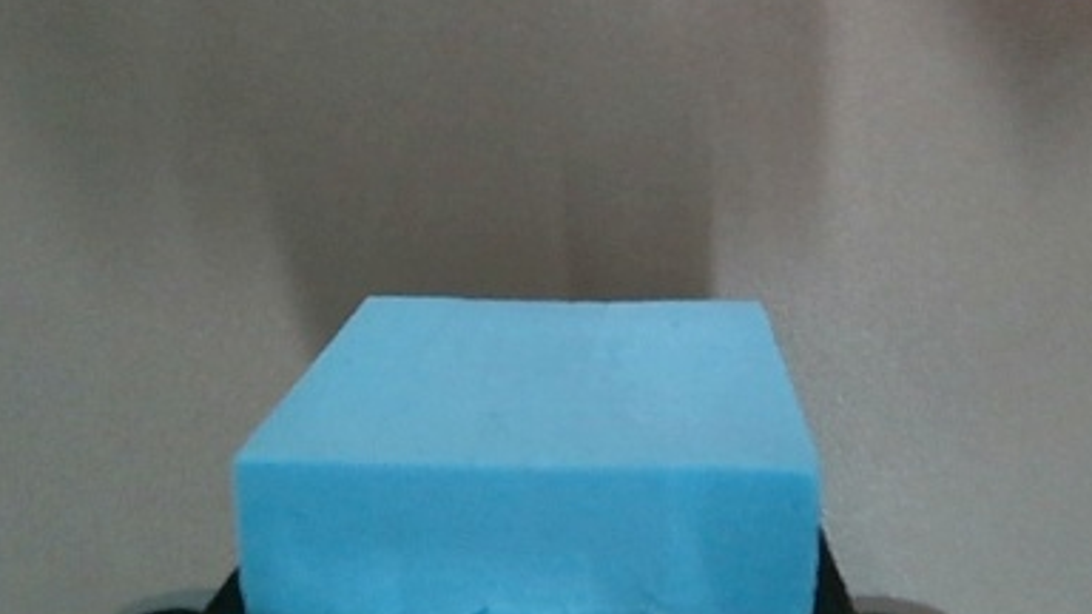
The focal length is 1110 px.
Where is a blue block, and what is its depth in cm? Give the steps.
Position in the image: (533, 515)
Endpoints: (243, 562), (814, 562)
Span in pixels = 814 - 243 = 571 px
Physical span ≈ 5.6 cm
Distance from the camera = focal length × physical span / span in pixels = 1110 × 5.6 / 571 = 10.9 cm
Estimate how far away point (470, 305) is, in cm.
15.9
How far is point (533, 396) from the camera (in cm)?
12.5
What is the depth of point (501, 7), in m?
0.185
